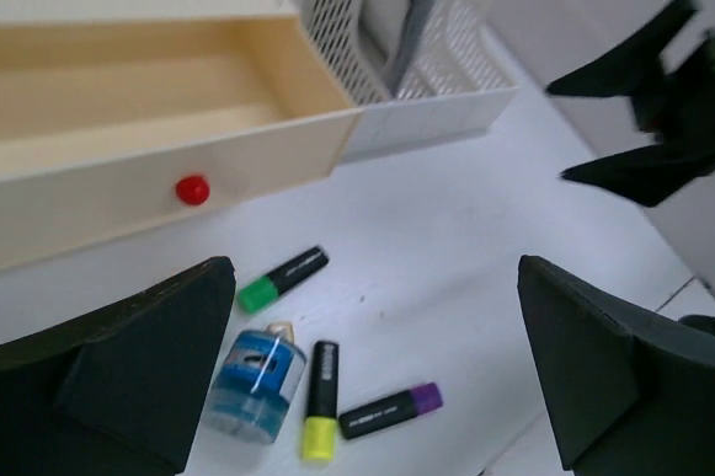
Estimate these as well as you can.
With pixel x growing to the right, is the red round knob's x-coordinate smaller or larger than the gripper's in the camera image?
Answer: smaller
Would a rightward sideways sweep of the gripper, in the camera's view, be the direction that could clip the red round knob?
Answer: no
When the drawer box located at 112,111 is dragged toward the photo's centre, which side of it leads, right or left?
Answer: right
